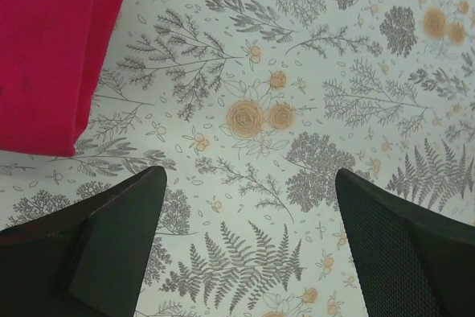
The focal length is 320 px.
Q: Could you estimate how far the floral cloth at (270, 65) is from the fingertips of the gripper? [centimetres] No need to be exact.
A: roughly 21 cm
